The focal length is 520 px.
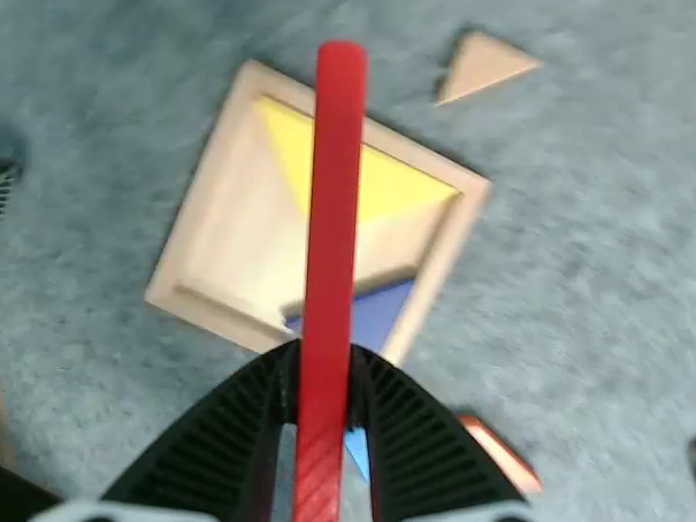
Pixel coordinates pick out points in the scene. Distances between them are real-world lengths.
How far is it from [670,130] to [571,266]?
0.08 metres

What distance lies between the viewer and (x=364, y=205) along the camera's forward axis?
235mm

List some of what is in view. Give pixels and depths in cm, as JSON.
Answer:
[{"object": "tan triangle", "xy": [484, 66], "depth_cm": 22.5}, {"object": "tray", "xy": [204, 260], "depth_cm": 24.7}]

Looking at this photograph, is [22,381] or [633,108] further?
[22,381]

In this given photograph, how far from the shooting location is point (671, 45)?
232mm

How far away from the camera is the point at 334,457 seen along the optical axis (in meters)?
0.11

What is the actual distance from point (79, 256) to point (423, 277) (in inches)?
6.41

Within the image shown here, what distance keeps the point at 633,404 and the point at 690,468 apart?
0.05m

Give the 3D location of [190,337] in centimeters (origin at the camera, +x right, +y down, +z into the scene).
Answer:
(-7.7, 3.8, 25.6)

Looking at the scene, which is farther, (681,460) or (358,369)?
(681,460)

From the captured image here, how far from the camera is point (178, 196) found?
24.3cm

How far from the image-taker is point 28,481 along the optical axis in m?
0.27

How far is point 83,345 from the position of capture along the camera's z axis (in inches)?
10.08

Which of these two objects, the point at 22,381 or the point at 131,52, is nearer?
the point at 131,52

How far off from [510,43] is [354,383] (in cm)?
18.5

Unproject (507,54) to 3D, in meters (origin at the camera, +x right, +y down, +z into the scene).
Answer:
(0.069, -0.090, 0.225)

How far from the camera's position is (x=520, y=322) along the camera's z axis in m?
0.26

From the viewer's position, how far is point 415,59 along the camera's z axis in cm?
23.3
